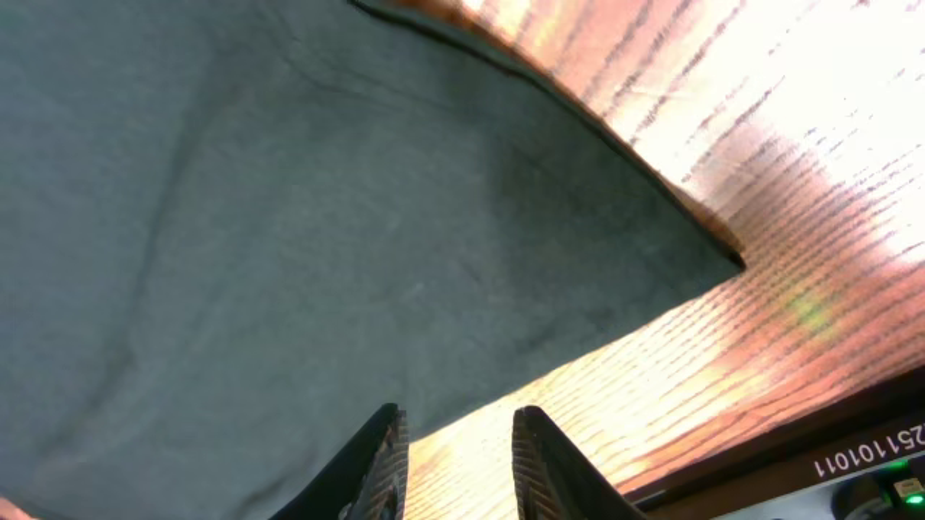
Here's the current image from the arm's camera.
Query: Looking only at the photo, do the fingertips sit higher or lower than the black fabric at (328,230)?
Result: lower
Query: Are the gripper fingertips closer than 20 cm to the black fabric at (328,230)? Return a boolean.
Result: true
